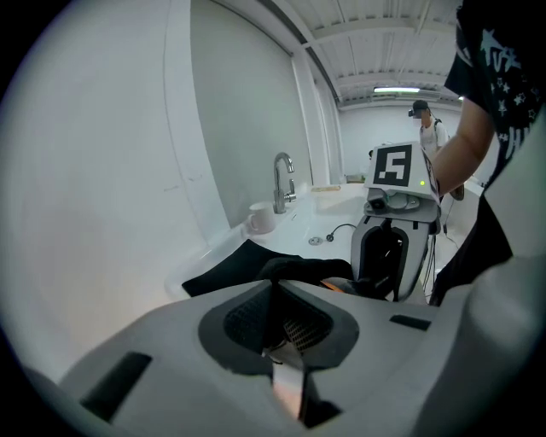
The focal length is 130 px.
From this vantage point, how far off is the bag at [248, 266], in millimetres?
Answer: I'd estimate 314 mm.
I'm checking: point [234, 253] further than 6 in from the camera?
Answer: yep
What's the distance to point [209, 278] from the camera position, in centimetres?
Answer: Somewhere near 28.1 cm.
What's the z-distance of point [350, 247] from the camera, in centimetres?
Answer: That's 47.3 cm.
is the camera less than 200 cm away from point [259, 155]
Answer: yep
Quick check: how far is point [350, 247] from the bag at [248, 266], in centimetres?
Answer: Straight line: 40.9 cm.
